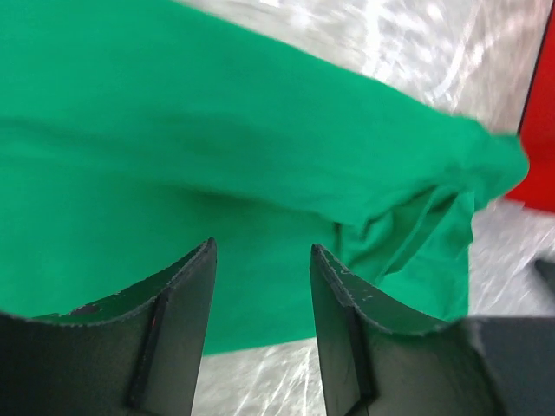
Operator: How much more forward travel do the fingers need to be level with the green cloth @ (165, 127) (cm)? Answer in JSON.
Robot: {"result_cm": 7.5}
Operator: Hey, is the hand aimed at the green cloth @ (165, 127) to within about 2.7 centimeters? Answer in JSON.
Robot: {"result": false}
